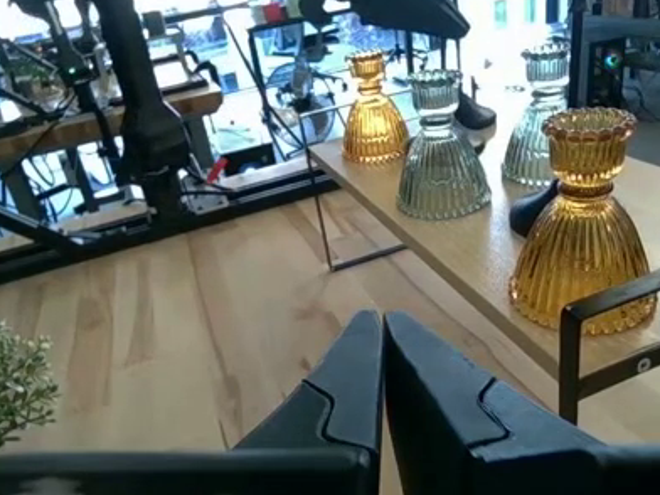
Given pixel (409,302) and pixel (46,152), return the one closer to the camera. pixel (409,302)
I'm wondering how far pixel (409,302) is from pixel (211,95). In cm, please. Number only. 141.4
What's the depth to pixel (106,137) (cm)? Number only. 172.2
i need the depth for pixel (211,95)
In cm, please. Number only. 177.1
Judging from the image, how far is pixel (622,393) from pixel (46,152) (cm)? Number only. 176.5
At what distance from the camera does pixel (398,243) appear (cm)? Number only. 66.4
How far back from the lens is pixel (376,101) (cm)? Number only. 49.7
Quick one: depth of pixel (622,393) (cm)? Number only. 40.1
